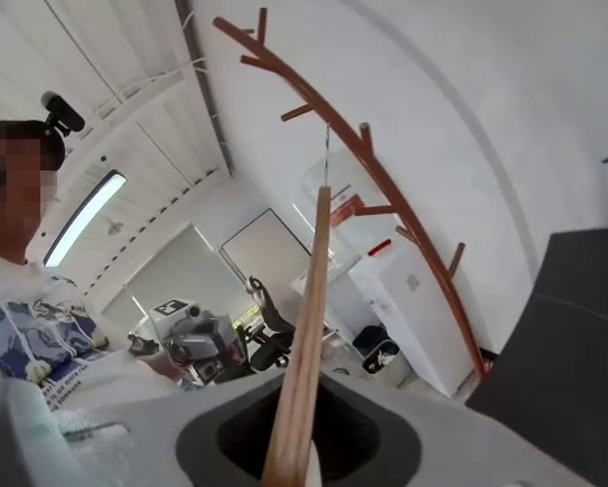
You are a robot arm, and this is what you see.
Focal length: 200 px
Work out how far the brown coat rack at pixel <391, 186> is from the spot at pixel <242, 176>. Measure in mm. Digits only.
3031
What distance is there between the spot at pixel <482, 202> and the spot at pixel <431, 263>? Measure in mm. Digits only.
287
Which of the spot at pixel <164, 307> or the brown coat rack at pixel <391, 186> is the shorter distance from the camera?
spot at pixel <164, 307>
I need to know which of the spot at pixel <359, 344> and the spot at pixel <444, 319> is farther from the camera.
spot at pixel <359, 344>
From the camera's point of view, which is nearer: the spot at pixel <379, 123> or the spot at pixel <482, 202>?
spot at pixel <482, 202>
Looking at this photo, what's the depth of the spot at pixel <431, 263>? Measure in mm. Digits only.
390
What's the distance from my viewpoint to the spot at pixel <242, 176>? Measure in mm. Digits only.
3024
